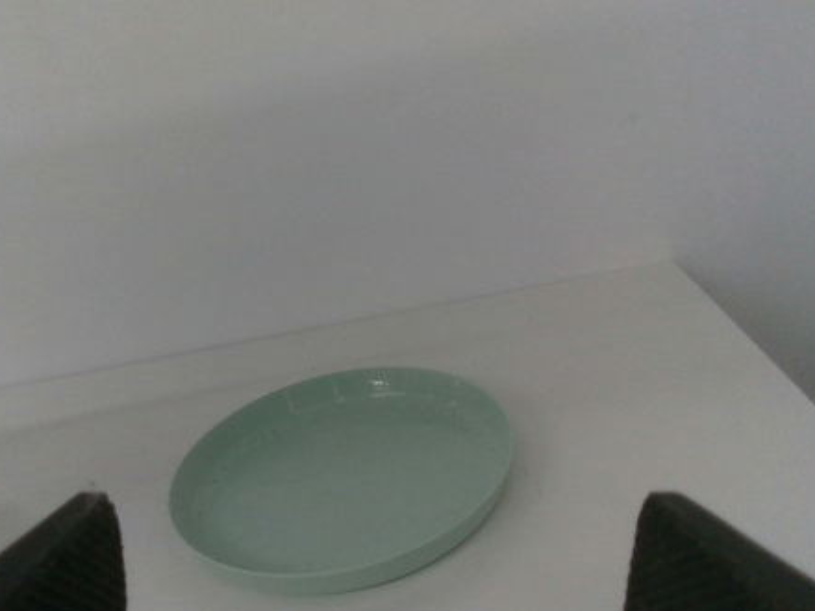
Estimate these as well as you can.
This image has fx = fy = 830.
Does the TCP fall short of the green bowl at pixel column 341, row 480 after 200 mm along its heading?

yes

